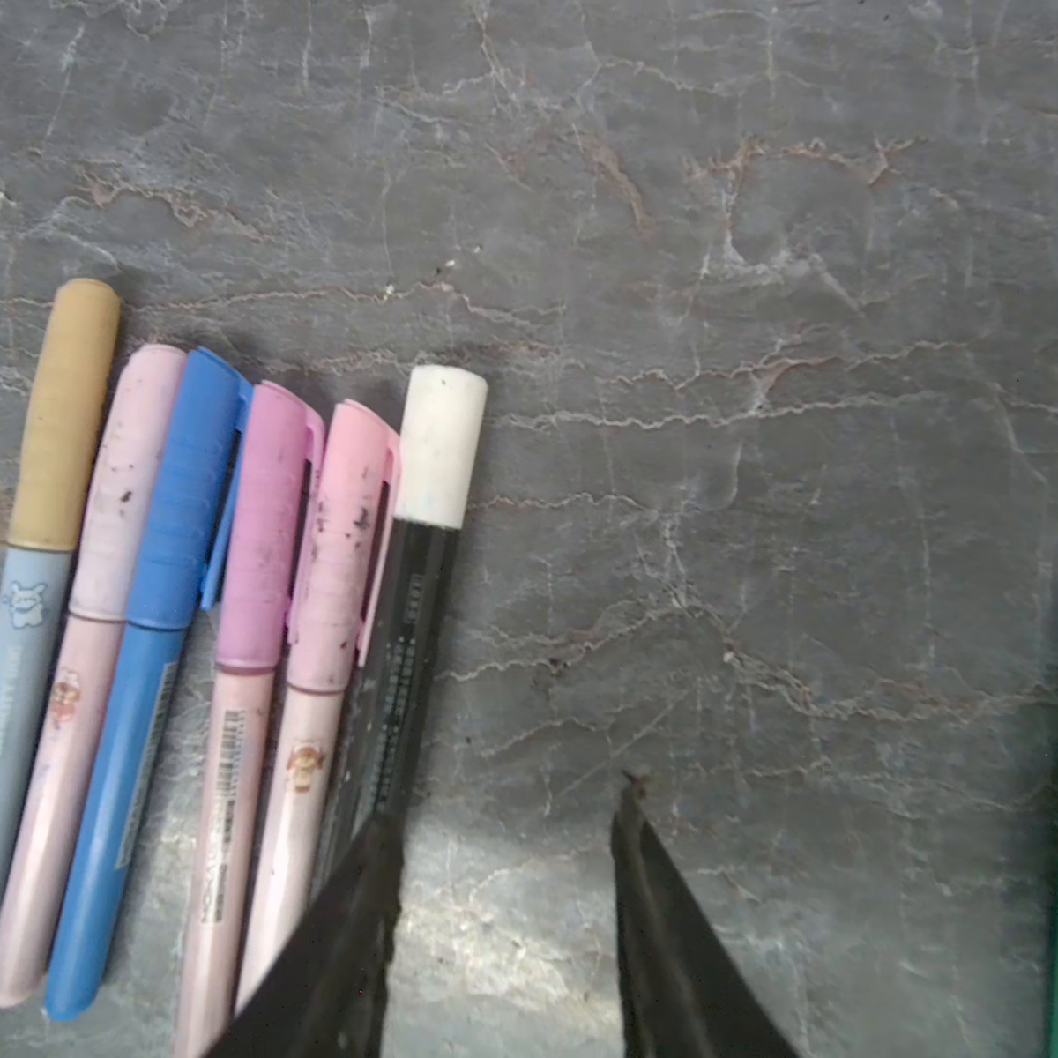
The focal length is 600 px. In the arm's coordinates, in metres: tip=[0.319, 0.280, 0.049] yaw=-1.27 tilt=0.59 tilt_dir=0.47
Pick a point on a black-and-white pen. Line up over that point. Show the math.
Black-and-white pen: at (396, 659)
Where the gripper would land: (511, 774)
Error right in the image ≈ -0.022 m
Error up in the image ≈ 0.025 m
Image right, in the arm's axes = (cos(yaw), sin(yaw)) = (cos(-1.27), sin(-1.27)) = (0.296, -0.955)
Image up, in the arm's axes = (-sin(yaw), cos(yaw)) = (0.955, 0.296)
Move = error right × image right + error up × image up = -0.022 × (0.296, -0.955) + 0.025 × (0.955, 0.296) = (0.017, 0.028) m
Target = tip + move = (0.319, 0.280) + (0.017, 0.028) = (0.336, 0.308) m
Length of the move = √(0.017² + 0.028²) = 0.033 m
Already lined up (within 0.02 m)? 0.033 ≥ 0.02, so no
